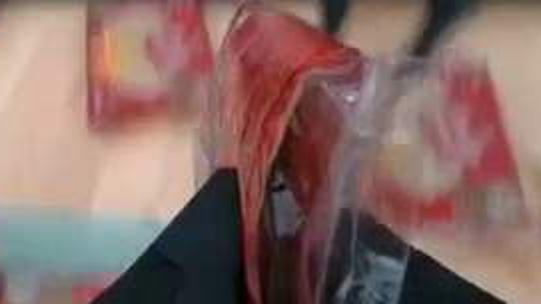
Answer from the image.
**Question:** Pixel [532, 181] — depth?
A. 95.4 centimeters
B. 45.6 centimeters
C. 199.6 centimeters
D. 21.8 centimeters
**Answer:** B. 45.6 centimeters

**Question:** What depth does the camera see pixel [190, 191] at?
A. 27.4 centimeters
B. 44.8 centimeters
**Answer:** B. 44.8 centimeters

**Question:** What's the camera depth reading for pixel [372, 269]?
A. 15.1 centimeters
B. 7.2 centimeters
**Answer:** B. 7.2 centimeters

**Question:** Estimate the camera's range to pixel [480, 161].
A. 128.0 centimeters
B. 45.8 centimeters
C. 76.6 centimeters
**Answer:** B. 45.8 centimeters

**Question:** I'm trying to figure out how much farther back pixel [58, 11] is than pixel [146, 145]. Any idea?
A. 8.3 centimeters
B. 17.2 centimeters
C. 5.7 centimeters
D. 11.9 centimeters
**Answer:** D. 11.9 centimeters

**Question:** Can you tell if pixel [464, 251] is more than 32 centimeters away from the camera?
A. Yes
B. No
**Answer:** A. Yes

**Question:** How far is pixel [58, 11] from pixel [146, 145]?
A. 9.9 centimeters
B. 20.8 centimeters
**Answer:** B. 20.8 centimeters

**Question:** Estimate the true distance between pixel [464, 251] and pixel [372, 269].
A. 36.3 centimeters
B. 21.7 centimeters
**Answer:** A. 36.3 centimeters

